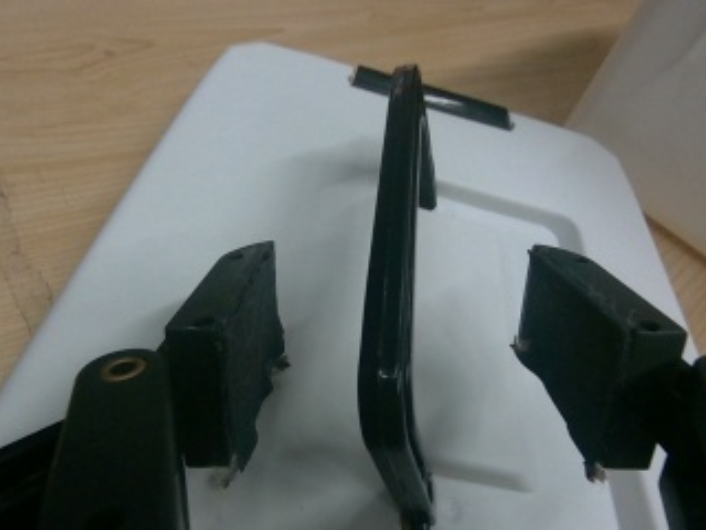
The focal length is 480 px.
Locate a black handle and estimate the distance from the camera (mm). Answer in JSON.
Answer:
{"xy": [391, 274], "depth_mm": 69}

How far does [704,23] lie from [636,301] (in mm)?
159

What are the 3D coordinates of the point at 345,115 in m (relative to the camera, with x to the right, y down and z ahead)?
(-0.003, -0.057, 0.182)

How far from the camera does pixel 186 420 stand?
2.77 inches

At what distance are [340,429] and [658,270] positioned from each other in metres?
0.14

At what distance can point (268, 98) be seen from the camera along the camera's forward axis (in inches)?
6.98

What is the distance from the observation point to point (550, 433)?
11.7 cm

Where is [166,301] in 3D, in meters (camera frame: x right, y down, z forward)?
(-0.040, 0.008, 0.102)

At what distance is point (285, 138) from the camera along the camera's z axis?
166mm

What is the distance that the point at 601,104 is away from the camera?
21.3 centimetres

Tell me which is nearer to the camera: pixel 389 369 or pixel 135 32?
pixel 389 369

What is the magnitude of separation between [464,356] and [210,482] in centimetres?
7.1

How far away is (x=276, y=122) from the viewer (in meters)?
0.17

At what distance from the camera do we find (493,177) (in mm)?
177

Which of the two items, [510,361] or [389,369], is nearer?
[389,369]

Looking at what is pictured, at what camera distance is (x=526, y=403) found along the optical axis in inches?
4.69

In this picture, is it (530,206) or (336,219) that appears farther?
(530,206)

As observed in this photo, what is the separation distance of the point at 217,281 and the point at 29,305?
0.09 metres
